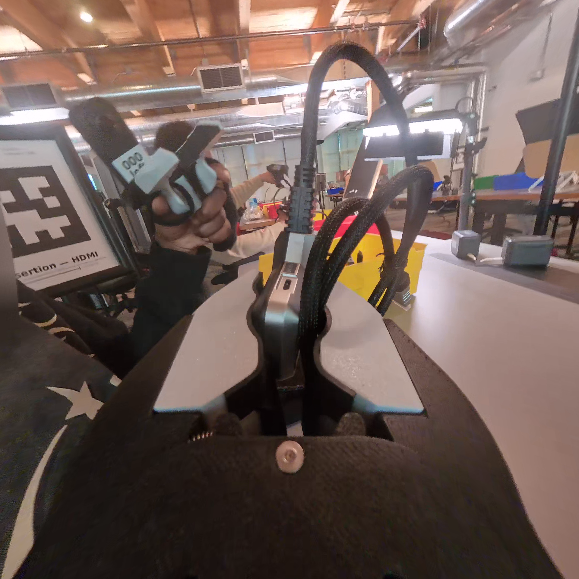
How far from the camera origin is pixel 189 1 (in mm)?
3149

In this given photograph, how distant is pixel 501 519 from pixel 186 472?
0.060 meters

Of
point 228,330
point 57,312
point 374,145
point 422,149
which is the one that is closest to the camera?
point 228,330

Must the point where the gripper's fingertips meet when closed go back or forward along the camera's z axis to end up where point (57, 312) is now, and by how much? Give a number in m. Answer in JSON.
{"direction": "forward", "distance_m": 0.145}

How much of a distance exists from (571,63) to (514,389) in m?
1.643

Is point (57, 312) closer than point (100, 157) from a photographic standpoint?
No

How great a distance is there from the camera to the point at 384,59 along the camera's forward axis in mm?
4283

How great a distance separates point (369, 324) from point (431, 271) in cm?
60.2

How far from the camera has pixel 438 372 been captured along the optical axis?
7.3 centimetres

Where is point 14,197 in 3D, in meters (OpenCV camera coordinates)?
(-0.495, -0.166, 0.437)

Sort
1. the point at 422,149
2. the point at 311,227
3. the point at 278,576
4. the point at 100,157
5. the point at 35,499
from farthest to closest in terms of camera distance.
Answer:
the point at 422,149
the point at 100,157
the point at 35,499
the point at 311,227
the point at 278,576

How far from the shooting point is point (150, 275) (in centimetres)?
33.9

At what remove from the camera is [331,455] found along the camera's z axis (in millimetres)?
50

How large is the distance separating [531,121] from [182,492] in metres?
2.257

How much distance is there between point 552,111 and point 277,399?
7.061ft

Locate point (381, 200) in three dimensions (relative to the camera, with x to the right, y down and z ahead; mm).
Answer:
(35, -34, 93)

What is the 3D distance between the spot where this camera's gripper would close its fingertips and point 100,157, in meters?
0.264

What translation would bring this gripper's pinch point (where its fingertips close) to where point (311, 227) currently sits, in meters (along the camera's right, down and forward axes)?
(0.010, -0.020, -0.032)

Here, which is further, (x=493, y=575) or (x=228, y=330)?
(x=228, y=330)

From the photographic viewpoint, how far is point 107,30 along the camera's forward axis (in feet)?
11.019

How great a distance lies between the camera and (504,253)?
56.7cm

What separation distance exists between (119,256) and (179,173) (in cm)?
40.4

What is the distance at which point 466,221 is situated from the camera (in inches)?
32.15

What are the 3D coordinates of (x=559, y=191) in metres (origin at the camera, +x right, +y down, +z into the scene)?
(1.621, -0.591, 1.459)

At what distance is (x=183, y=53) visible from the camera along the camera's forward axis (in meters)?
4.048

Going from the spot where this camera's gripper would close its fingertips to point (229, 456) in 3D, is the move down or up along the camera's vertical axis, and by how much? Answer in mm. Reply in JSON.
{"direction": "down", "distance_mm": 43}

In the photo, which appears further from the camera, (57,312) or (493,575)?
(57,312)
